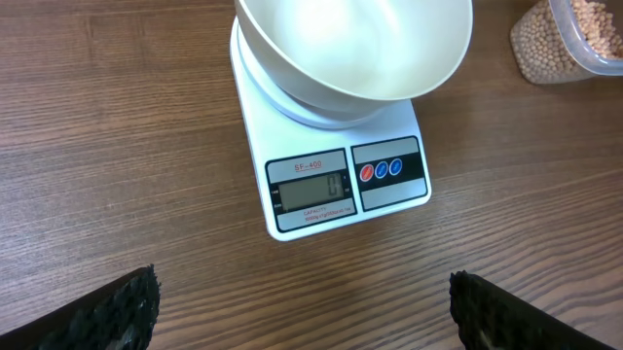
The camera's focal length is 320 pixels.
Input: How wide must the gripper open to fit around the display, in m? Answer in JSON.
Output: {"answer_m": 0.019}
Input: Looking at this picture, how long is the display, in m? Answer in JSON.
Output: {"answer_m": 0.051}
